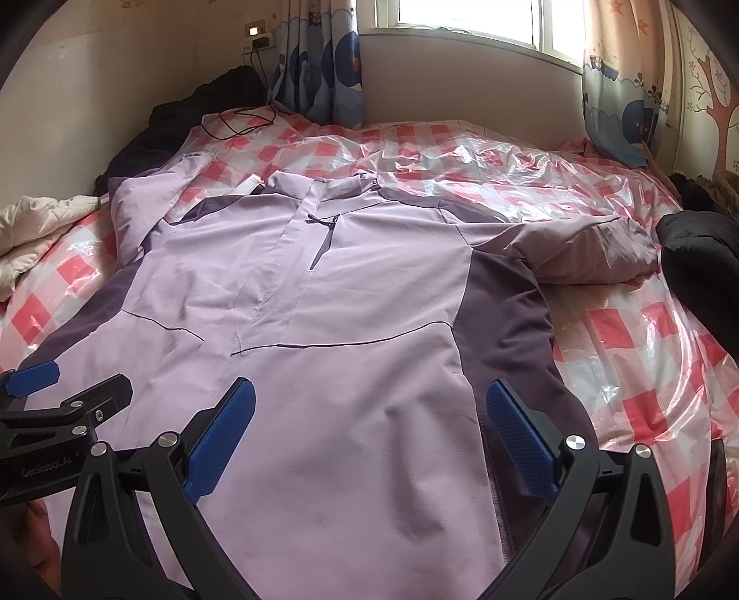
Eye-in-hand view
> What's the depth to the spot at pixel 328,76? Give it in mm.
The depth is 701 millimetres.
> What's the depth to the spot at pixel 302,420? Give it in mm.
The depth is 162 millimetres.
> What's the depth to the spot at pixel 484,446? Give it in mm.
The depth is 141 millimetres.
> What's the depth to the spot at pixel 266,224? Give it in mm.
The depth is 388 millimetres.
